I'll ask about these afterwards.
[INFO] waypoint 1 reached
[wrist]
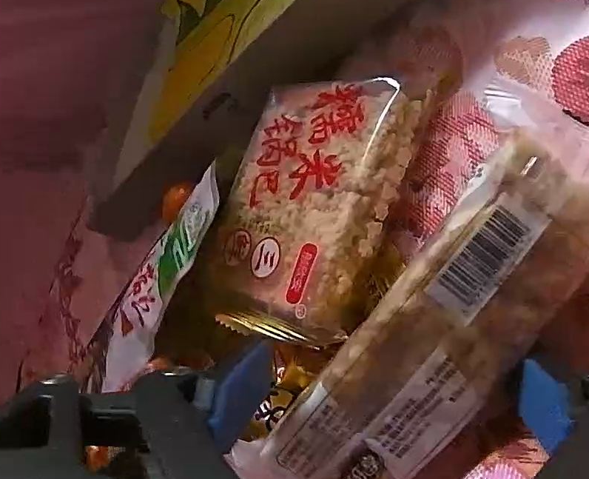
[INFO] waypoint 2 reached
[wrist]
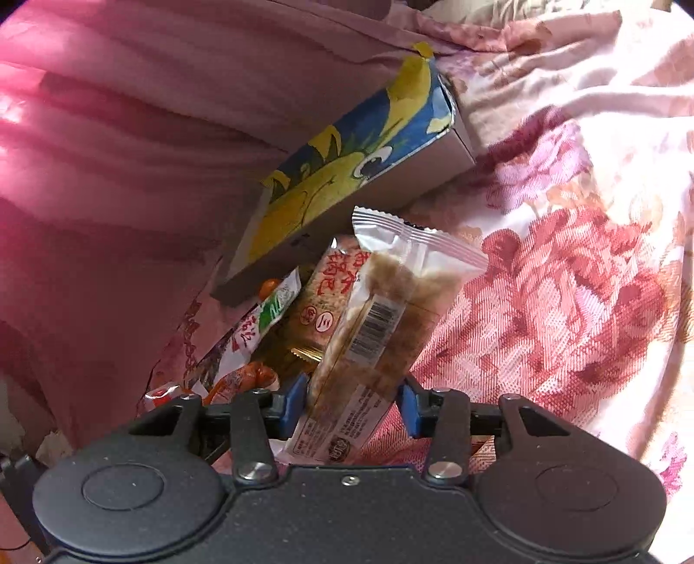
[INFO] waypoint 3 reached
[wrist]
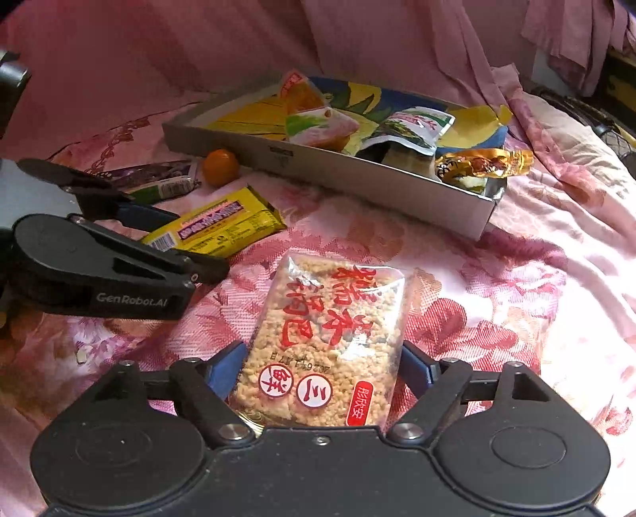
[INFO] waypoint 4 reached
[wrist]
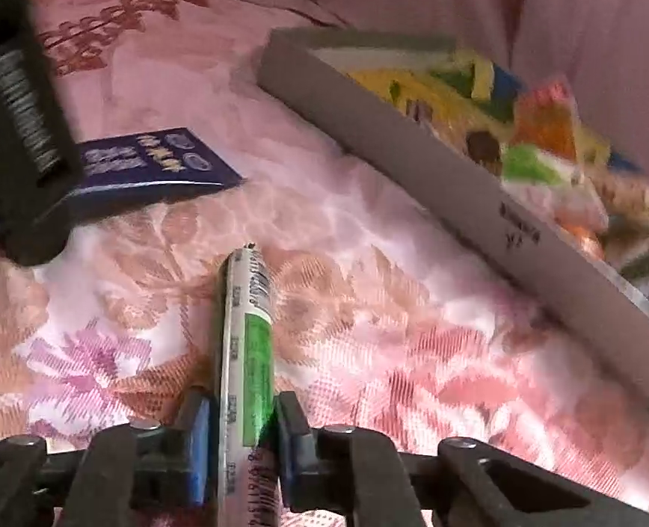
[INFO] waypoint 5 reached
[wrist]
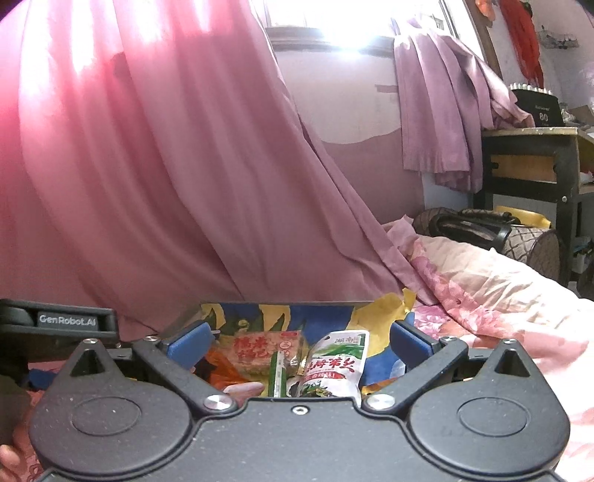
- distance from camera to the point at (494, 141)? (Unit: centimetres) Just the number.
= 57.7
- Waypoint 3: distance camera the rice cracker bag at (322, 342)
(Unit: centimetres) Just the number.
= 12.5
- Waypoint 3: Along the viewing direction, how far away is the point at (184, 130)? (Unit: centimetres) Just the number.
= 26.6
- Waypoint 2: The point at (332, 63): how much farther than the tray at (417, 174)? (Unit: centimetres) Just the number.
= 24.0
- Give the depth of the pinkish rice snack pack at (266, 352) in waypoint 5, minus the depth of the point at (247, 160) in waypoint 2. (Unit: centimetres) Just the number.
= -21.5
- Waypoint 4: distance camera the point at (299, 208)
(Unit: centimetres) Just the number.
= 24.6
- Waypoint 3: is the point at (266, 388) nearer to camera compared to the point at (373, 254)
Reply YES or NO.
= YES
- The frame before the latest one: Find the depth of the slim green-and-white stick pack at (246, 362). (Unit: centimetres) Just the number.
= 13.8
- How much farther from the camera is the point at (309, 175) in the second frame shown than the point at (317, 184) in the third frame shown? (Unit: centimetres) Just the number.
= 23.0
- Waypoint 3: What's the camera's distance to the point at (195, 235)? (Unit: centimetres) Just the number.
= 19.5
